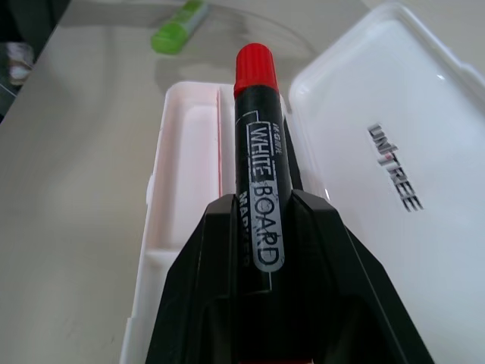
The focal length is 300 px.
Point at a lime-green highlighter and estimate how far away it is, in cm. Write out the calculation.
Position in the image: (172, 36)
Edges: (171, 17), (190, 36)
Size in the image = √((190 − 171)² + (36 − 17)²) = 27 px
Real size ≈ 2.8 cm
Depth = focal length × real size ÷ size in the image = 300 × 2.8 ÷ 27 = 31.1 cm
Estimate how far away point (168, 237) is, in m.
0.164
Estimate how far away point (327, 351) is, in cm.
6.3
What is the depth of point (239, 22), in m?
0.342
